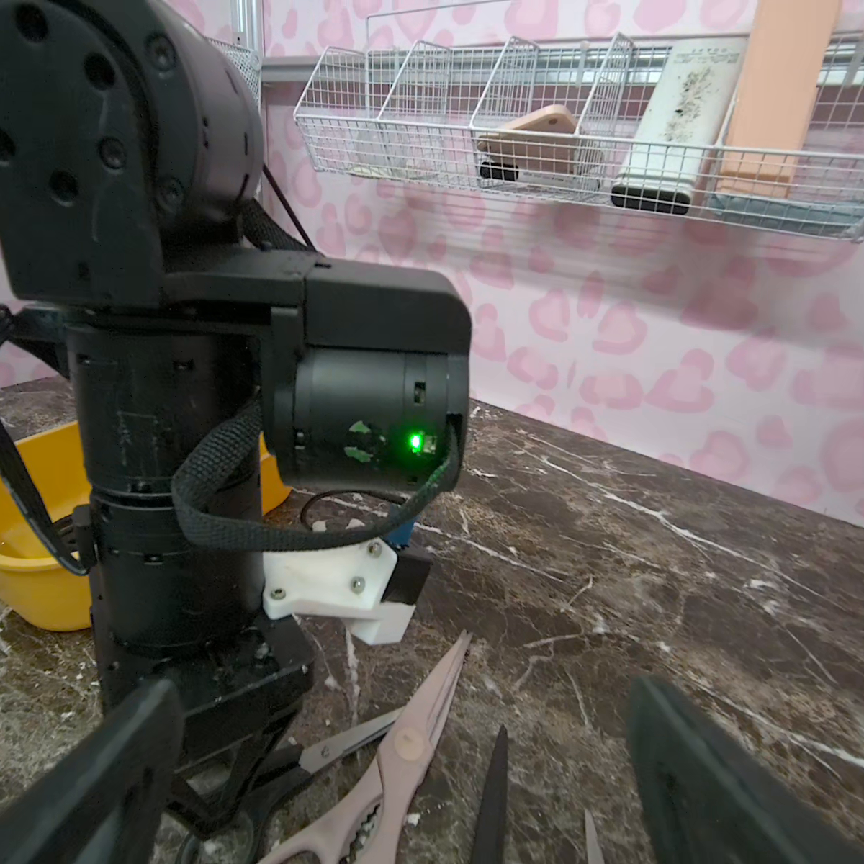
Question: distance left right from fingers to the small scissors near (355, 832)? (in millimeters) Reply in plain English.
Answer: The lateral shift required before the jaws line up with the small scissors near (355, 832) is 20 millimeters to the left.

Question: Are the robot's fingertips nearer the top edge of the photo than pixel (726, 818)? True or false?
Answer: True.

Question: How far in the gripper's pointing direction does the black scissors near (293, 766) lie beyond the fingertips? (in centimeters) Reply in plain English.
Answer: For the fingertips to be even with the black scissors near (293, 766), the arm must advance 8.8 centimeters.

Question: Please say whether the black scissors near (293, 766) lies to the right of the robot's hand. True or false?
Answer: false

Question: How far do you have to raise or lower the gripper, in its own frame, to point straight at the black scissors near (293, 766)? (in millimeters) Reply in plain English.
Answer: The up/down offset of the black scissors near (293, 766) from the tool axis, in the gripper frame, is 166 millimeters down.

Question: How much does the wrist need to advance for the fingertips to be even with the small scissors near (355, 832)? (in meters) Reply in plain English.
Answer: The along-axis distance from the fingertips to the small scissors near (355, 832) works out to 0.062 meters.

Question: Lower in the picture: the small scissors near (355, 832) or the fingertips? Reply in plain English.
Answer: In the picture, the small scissors near (355, 832) appears lower than the fingertips.

